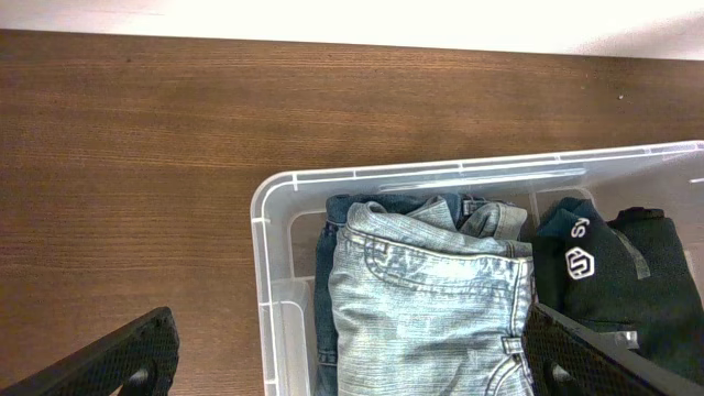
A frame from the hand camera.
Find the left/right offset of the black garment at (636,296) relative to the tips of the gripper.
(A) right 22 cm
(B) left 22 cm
A
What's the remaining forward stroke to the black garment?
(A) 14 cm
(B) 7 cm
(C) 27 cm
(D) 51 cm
A
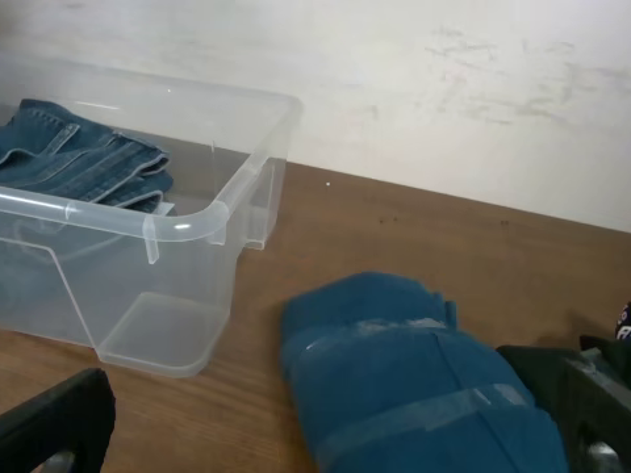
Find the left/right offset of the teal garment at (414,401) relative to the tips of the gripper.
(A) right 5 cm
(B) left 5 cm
A
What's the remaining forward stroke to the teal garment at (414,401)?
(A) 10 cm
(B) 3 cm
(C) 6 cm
A
